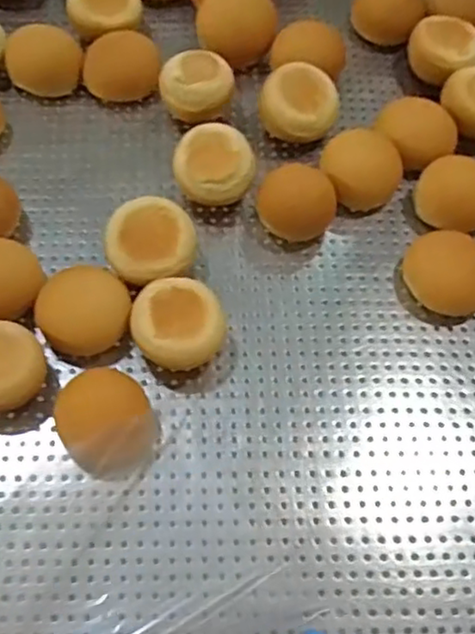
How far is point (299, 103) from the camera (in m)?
0.667
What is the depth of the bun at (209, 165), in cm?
66.4
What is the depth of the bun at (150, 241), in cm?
62.2
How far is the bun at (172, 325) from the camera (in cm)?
58.8
